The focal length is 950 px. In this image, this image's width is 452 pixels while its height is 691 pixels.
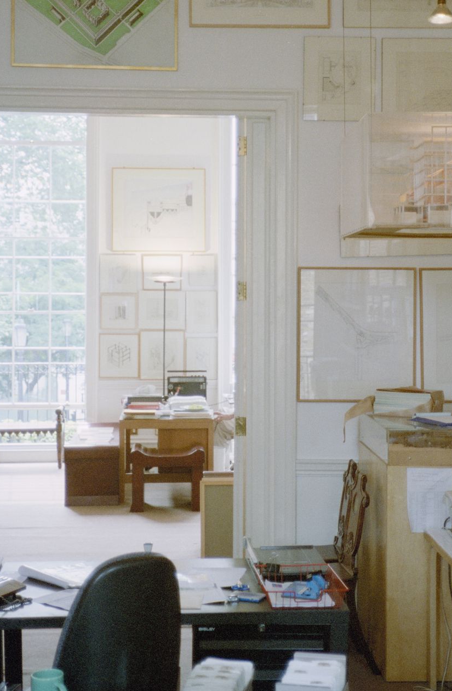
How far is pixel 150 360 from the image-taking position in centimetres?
1114

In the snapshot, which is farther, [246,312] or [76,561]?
[246,312]

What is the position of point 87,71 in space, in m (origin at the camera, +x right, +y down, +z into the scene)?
(-0.70, -1.38, 4.76)

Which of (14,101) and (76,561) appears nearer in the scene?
(76,561)

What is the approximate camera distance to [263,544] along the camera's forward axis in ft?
16.4

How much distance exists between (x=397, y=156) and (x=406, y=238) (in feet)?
2.36

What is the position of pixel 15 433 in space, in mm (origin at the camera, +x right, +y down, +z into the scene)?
(-2405, 998, 10985)

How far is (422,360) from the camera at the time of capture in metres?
4.95

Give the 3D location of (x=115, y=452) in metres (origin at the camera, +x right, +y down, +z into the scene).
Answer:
(-1.01, 0.97, 8.72)

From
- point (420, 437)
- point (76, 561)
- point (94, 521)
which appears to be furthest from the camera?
point (94, 521)

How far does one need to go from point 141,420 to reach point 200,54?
4425 millimetres

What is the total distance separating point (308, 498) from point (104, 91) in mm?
2339

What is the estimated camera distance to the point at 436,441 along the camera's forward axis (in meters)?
4.49

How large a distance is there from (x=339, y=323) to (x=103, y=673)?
8.89 ft

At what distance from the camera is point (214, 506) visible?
19.7 ft

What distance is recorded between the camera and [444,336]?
16.2 feet

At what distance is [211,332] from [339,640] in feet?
25.8

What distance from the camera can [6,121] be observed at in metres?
11.4

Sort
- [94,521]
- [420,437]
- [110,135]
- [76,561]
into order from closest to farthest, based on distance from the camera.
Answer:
[76,561]
[420,437]
[94,521]
[110,135]

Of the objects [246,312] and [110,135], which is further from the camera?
[110,135]

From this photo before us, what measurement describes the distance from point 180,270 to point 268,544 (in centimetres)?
651

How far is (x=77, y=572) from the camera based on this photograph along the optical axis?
3.63 meters

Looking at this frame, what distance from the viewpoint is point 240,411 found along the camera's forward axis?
5.04 metres
